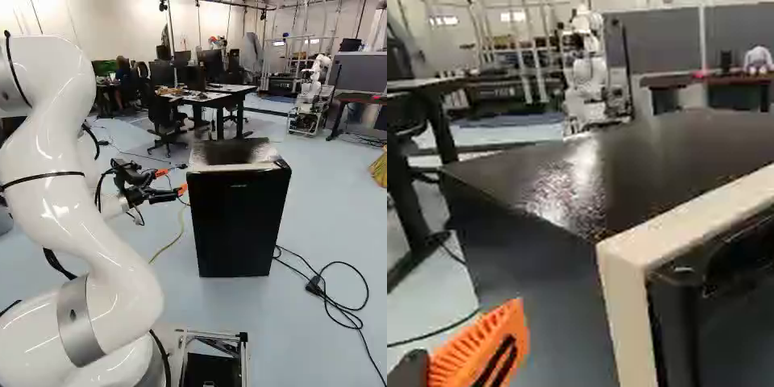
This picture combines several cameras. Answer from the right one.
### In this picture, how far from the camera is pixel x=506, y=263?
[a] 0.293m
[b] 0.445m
b

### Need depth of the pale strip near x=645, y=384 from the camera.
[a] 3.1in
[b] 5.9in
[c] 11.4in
c

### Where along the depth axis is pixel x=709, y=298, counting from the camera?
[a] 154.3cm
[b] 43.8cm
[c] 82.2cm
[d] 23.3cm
d

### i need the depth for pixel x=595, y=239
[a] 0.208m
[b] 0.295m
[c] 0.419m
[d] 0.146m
b

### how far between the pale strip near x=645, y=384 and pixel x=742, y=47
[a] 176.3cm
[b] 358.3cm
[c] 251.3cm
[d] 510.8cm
b

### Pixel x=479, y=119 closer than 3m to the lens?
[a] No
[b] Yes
a

